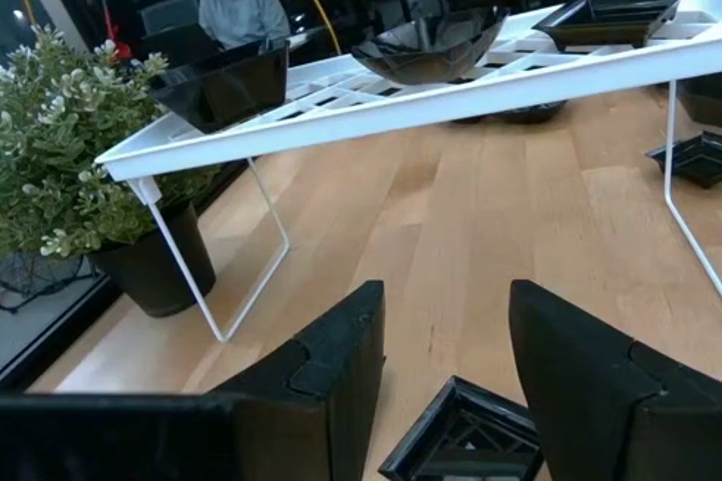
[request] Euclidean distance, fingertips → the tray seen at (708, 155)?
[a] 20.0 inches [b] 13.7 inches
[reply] [b]
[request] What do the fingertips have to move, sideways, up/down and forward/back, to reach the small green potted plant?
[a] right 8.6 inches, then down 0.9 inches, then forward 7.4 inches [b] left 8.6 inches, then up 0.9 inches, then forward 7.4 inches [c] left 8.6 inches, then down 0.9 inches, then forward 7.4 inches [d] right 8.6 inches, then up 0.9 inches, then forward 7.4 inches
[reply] [b]
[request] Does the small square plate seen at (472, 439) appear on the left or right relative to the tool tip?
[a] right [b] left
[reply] [a]
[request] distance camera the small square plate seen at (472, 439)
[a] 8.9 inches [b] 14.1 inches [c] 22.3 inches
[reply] [a]
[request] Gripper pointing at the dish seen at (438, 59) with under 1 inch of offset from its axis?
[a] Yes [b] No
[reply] [b]
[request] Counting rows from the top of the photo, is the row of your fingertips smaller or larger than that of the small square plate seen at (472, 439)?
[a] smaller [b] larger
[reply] [a]
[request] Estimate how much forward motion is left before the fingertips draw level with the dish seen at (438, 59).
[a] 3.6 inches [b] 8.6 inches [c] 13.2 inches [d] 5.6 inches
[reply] [d]
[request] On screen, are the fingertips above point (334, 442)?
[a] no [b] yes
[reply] [b]
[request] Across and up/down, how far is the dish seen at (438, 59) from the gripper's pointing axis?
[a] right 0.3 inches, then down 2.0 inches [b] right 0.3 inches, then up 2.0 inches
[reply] [b]
